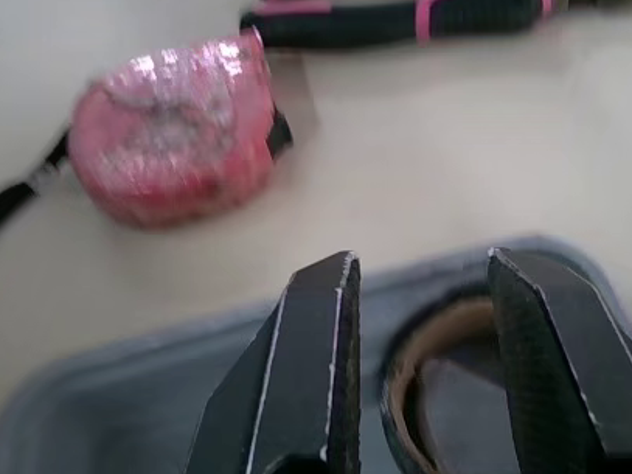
Ranking the surface at column 50, row 439 and the surface at column 447, row 6 by depth, the farther comes out as the surface at column 447, row 6.
The distance between the lens and the surface at column 235, row 269 is 15.2 cm.
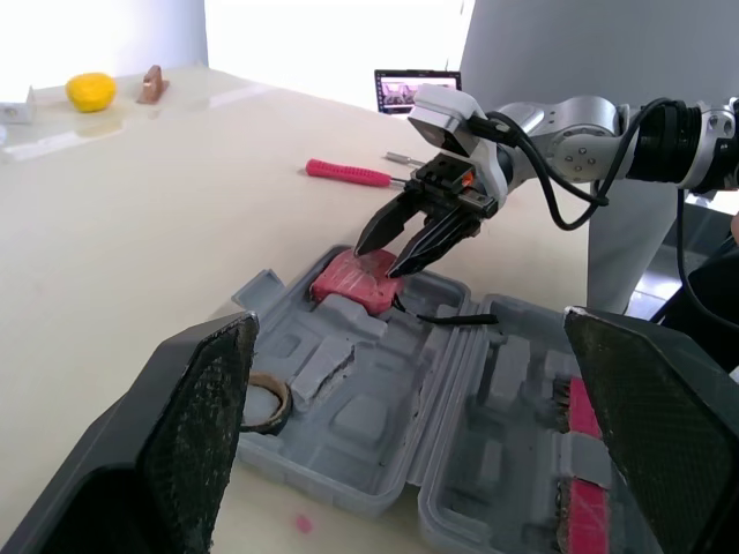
Ranking the surface at column 6, row 438 and the surface at column 515, row 389 by depth, the farther comes out as the surface at column 515, row 389.
The distance between the lens and the surface at column 66, row 464 is 5.6 cm.
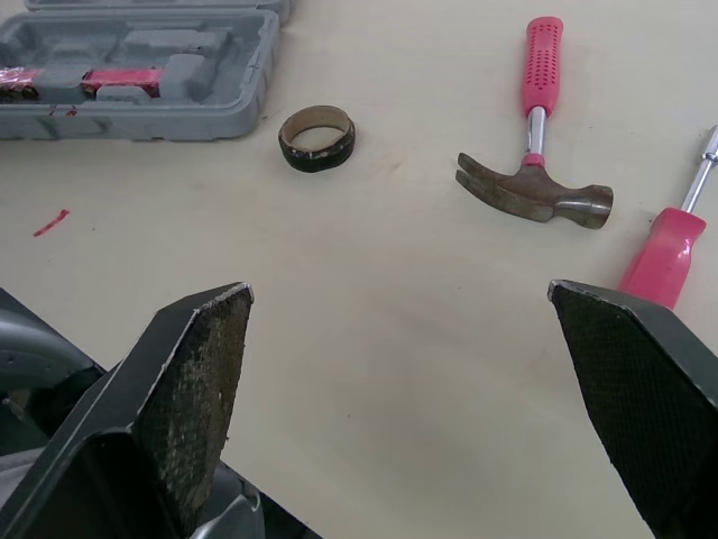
Ranking the surface at column 315, row 181 and the surface at column 653, row 477 by depth, the farther comes out as the surface at column 315, row 181.
The distance between the lens and the surface at column 659, row 241 is 18.5 cm.
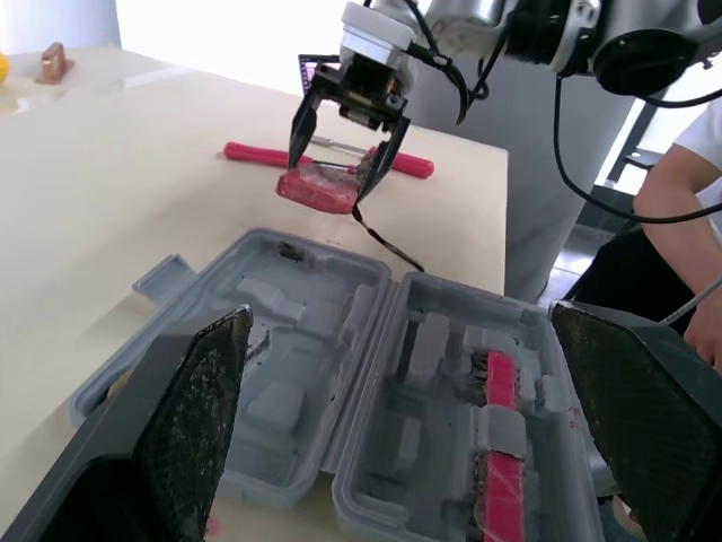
Ranking the surface at column 329, row 281 and the surface at column 203, row 184 by depth, the farther comes out as the surface at column 203, row 184.
The distance between the lens and the surface at column 442, row 469 is 22.0 cm.
